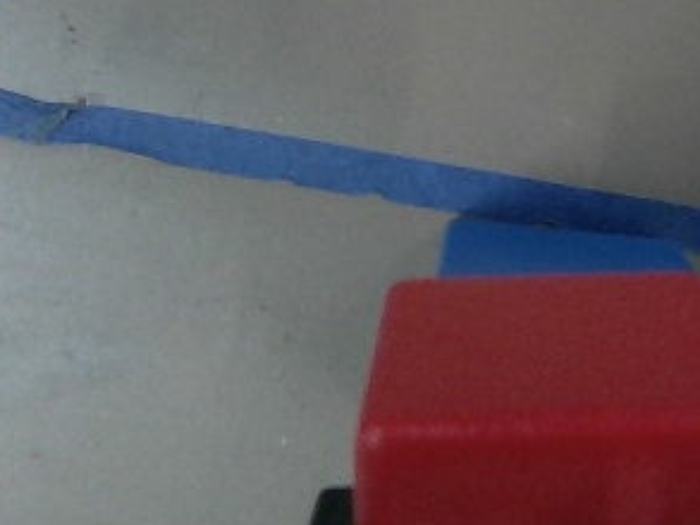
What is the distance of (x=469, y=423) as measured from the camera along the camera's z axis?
131mm

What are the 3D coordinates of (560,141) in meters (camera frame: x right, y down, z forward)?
(0.043, -0.025, 0.223)

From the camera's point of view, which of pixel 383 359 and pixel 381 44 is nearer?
pixel 383 359

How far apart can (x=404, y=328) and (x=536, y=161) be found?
0.081 meters

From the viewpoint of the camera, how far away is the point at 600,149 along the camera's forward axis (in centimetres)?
22.3

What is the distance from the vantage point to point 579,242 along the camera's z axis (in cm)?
21.9

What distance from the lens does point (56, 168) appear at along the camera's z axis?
23.7 cm

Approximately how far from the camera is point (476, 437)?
131 mm

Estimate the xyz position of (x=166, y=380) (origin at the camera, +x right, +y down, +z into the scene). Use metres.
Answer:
(-0.039, 0.025, 0.246)

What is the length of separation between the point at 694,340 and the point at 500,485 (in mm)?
34

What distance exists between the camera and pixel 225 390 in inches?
9.66

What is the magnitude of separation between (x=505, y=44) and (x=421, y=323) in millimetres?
84

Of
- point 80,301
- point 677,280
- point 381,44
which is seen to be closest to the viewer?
point 677,280

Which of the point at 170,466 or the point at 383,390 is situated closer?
the point at 383,390

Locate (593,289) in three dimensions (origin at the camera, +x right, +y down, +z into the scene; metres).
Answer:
(0.037, 0.004, 0.165)

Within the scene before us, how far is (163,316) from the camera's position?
243mm

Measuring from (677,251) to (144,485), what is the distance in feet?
0.410

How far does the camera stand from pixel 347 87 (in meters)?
0.226

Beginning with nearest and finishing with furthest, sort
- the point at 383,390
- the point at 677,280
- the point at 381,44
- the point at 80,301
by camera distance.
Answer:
1. the point at 383,390
2. the point at 677,280
3. the point at 381,44
4. the point at 80,301

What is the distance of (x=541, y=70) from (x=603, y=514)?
0.112 metres

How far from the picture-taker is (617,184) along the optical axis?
0.224 m

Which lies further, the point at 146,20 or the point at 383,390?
the point at 146,20

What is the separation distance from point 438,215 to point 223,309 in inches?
1.96
